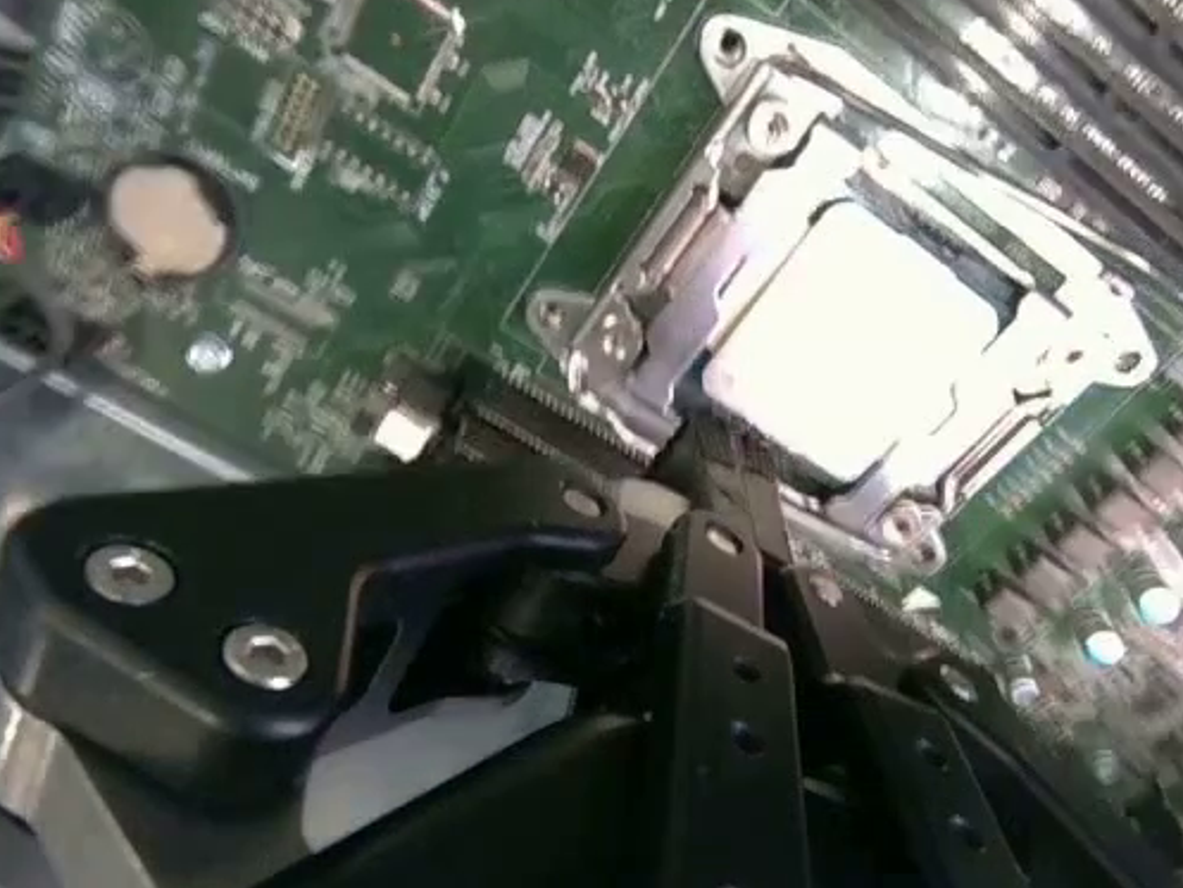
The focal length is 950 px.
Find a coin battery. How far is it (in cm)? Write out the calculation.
Position in the image: (160, 217)
Opposite edges: (105, 220), (232, 220)
Size in pixels = 232 - 105 = 127 px
True size ~ 2.3 cm
Distance from the camera = focal length * true size / size in pixels = 950 * 2.3 / 127 = 17.2 cm
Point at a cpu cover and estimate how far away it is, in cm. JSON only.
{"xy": [1036, 305], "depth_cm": 16.6}
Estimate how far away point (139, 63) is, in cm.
15.7
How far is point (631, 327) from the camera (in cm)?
17.3
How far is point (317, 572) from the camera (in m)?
0.081
